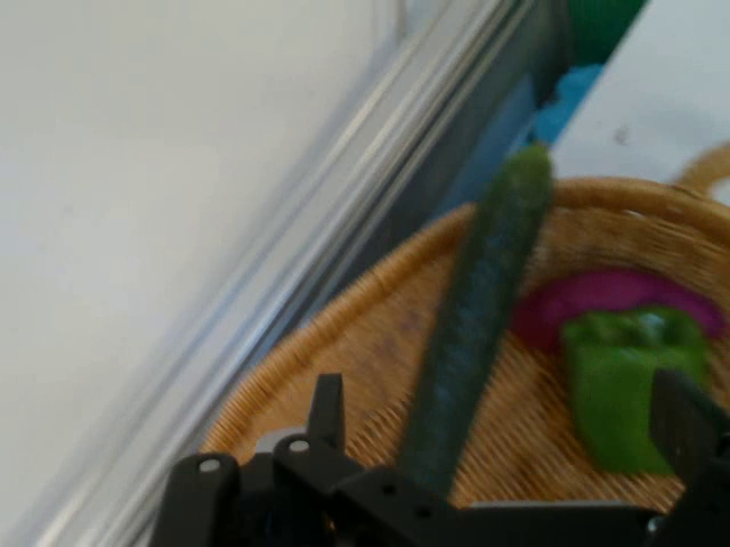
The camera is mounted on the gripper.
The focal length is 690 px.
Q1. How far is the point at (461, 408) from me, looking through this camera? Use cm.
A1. 34.7 cm

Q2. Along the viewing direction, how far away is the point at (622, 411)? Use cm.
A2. 32.7 cm

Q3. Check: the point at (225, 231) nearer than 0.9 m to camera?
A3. yes

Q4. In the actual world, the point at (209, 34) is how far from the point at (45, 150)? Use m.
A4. 0.137 m

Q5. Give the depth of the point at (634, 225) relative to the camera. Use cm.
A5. 39.5 cm

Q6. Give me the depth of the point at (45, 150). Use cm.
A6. 41.9 cm

